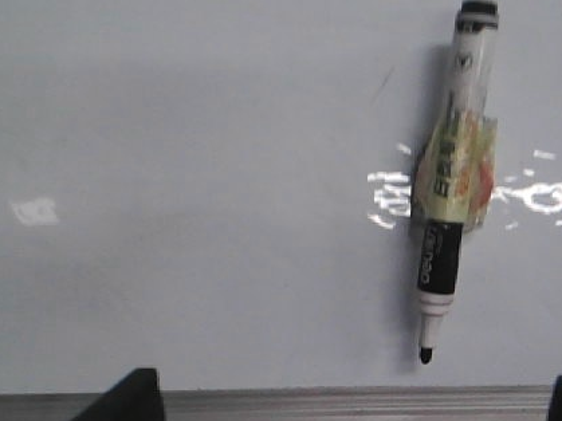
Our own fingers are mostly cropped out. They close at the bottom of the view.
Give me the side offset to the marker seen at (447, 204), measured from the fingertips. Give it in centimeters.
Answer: 3.4 cm right
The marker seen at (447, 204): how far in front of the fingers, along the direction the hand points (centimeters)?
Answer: 12.5 cm
